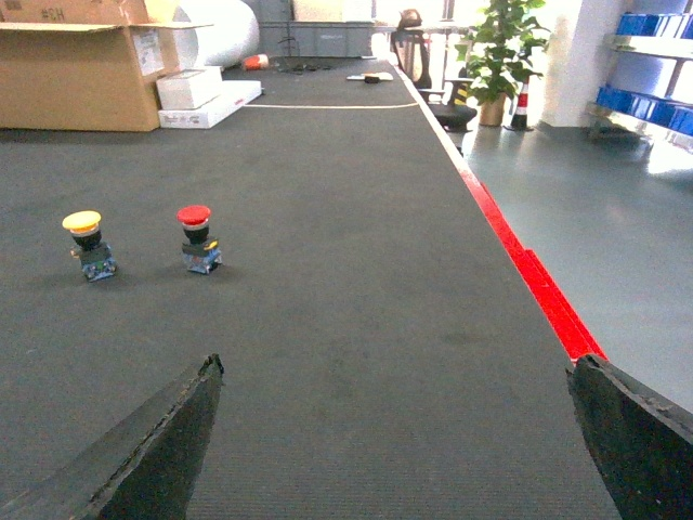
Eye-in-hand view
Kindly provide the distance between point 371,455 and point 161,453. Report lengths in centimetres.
28.0
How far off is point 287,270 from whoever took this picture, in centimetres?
55.3
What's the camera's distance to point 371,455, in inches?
12.9
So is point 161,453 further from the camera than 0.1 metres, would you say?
nope
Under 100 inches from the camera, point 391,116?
yep
